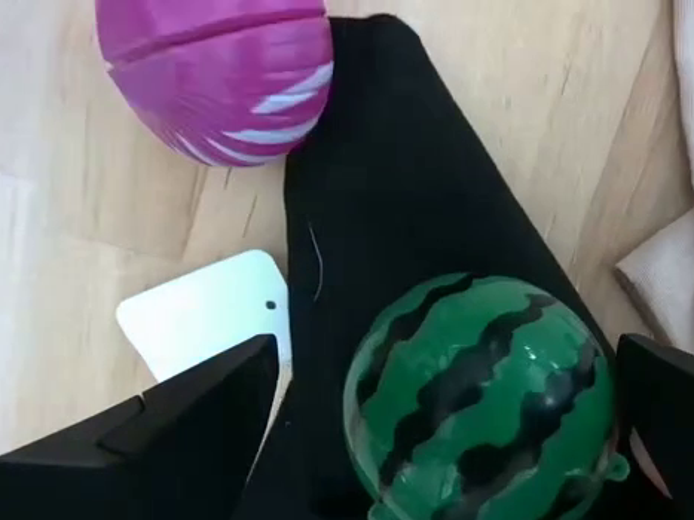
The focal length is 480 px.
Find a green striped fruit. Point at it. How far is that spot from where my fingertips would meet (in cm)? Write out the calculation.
Where the fingertips would meet: pixel (456, 354), depth ≈ 10.9 cm
Green striped fruit: pixel (480, 391), depth ≈ 8.7 cm
Forward = object depth − fingertip depth = 8.7 − 10.9 = -2.2 cm
Right of the fingertips ≈ 0.2 cm
Down from the fingertips ≈ 0.3 cm
Straight-line distance = √(forward² + right² + down²) = √((-2.2)² + 0.2² + 0.3²) = 2.2 cm
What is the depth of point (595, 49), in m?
0.132
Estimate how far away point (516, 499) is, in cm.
8.6
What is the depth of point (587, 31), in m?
0.131
